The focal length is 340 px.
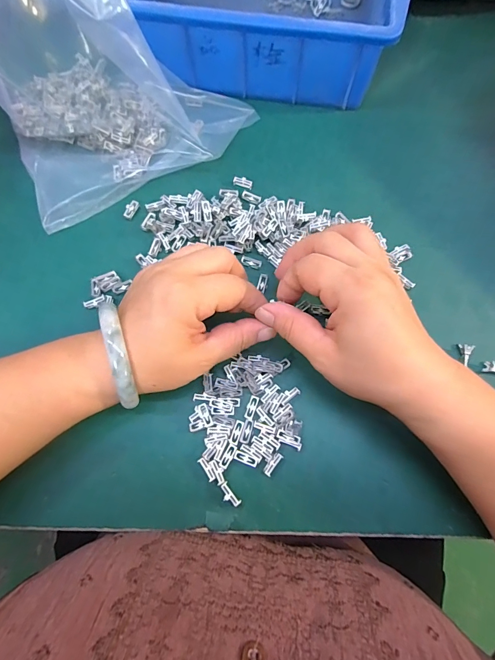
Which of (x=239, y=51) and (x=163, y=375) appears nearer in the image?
(x=163, y=375)

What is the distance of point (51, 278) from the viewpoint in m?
0.274

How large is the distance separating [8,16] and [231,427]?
14.92 inches

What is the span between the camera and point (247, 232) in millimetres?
275

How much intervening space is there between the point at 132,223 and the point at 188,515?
23.0 centimetres

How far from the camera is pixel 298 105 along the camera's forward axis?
0.322m

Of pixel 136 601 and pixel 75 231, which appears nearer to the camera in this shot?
pixel 136 601

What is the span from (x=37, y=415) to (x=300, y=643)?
0.601 ft

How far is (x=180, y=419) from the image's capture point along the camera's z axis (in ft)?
0.799

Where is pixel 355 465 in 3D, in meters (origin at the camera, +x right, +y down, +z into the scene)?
(0.076, 0.095, 0.239)

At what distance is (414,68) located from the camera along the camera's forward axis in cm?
33.0

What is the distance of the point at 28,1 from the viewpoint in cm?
28.2

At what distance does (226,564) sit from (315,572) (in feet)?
0.177

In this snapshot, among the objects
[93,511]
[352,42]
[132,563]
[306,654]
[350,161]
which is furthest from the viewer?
[350,161]

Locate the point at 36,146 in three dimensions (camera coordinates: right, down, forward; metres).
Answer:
(-0.189, -0.164, 0.305)

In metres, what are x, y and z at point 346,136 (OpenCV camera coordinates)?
(0.091, -0.178, 0.312)

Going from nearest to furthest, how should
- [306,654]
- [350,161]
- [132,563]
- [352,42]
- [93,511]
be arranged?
1. [306,654]
2. [132,563]
3. [93,511]
4. [352,42]
5. [350,161]

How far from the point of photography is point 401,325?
0.182m

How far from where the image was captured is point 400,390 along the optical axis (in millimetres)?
183

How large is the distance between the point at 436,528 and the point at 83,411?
24.2cm

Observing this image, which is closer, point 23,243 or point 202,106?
point 23,243

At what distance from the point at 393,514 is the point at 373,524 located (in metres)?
0.015

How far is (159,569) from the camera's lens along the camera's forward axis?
191 mm
